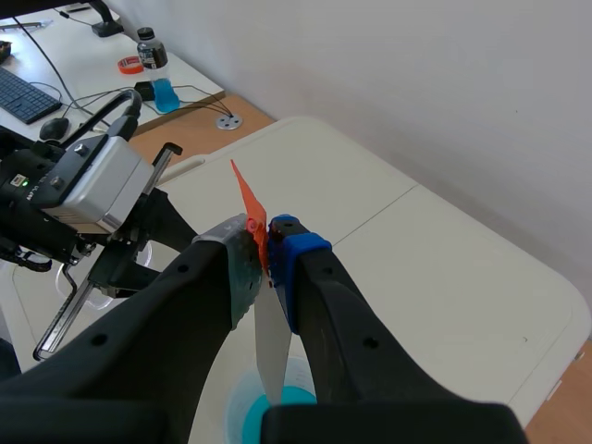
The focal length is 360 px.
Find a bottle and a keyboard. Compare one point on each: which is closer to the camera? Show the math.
Bottle: at (151, 48), depth ≈ 90.4 cm
Keyboard: at (23, 101), depth ≈ 105.8 cm
Depths: 90.4 < 105.8
Closer: bottle
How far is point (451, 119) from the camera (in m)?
0.606
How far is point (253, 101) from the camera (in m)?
1.056
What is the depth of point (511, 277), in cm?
43.7
